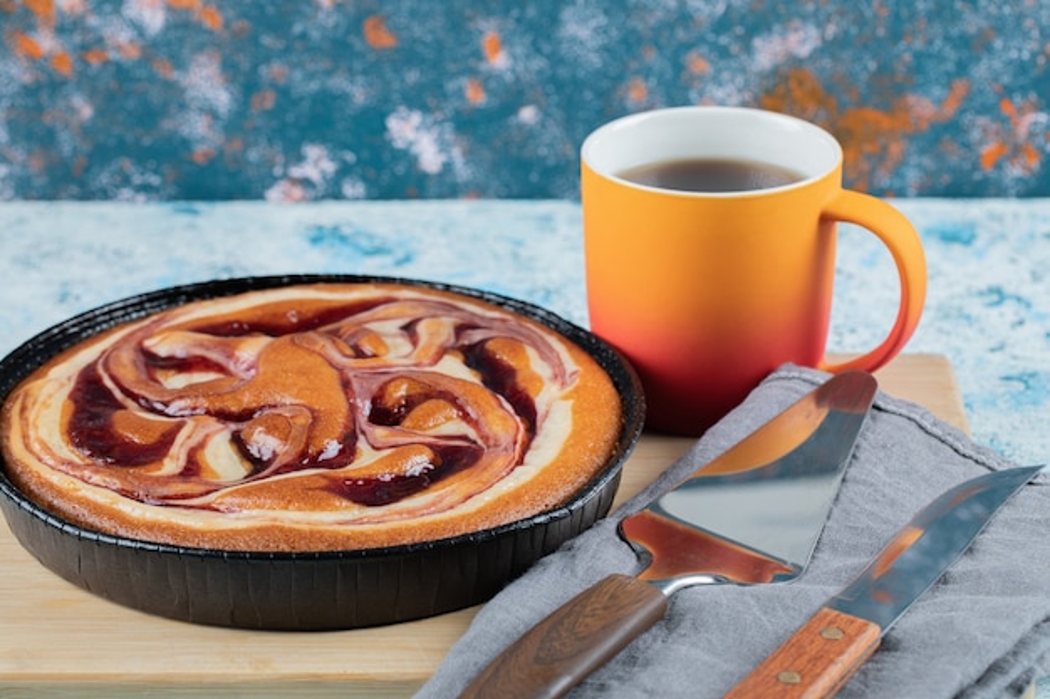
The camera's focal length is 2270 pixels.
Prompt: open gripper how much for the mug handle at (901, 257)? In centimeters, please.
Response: Approx. 3.7 cm.

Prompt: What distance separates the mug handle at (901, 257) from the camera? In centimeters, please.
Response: Approx. 73.1 cm.

